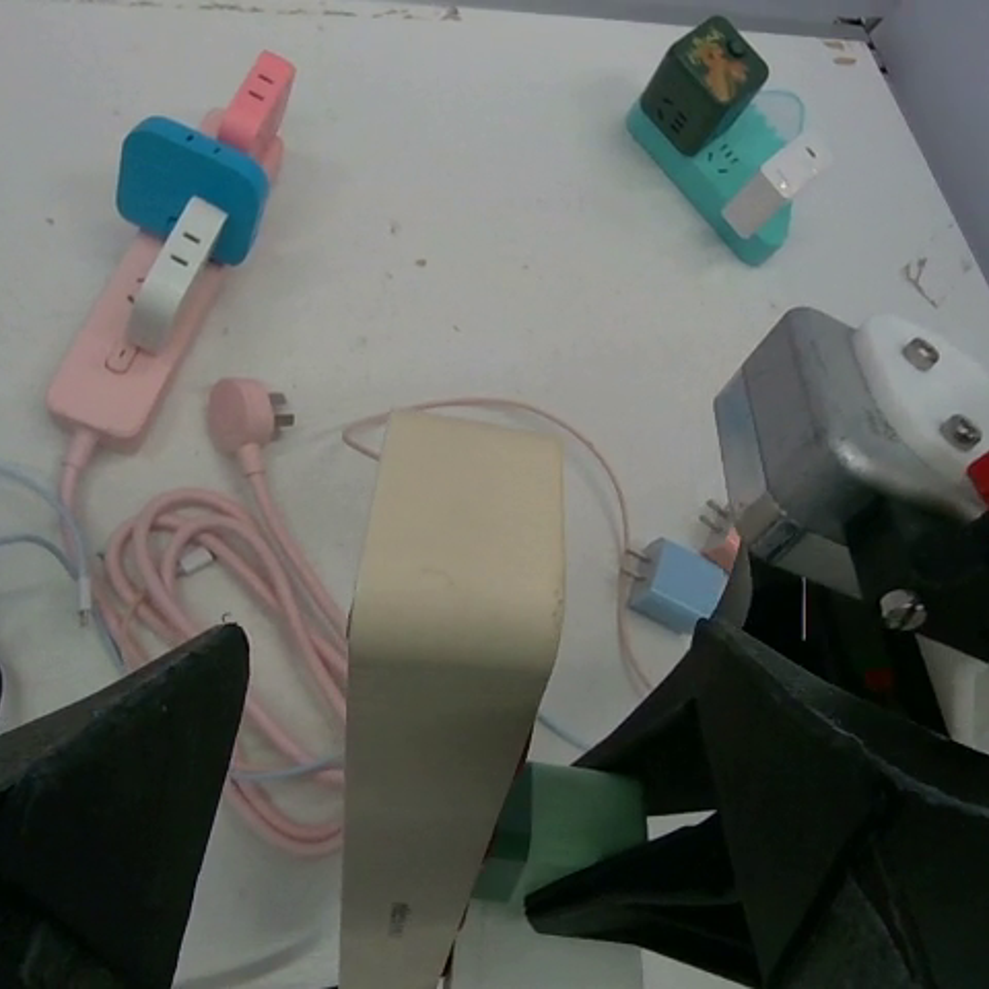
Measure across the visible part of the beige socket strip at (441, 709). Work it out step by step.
True size: about 2.7 cm
Endpoints: (350, 695), (533, 725)
Size in the image = sqrt((533 - 350)^2 + (725 - 695)^2) = 185 px
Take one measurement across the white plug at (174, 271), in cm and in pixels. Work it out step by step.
True size: about 7.3 cm
Endpoints: (136, 347), (210, 204)
Size in the image = sqrt((210 - 136)^2 + (347 - 204)^2) = 161 px
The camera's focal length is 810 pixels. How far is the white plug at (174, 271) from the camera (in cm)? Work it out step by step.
Distance from the camera = focal length * true size / size in the image = 810 * 7.3 / 161 = 36.7 cm
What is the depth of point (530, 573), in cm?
11.0
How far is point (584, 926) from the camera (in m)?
0.210
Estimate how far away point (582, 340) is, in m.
0.519
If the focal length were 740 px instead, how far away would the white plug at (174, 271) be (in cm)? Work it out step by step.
Distance from the camera = focal length * true size / size in the image = 740 * 7.3 / 161 = 33.6 cm
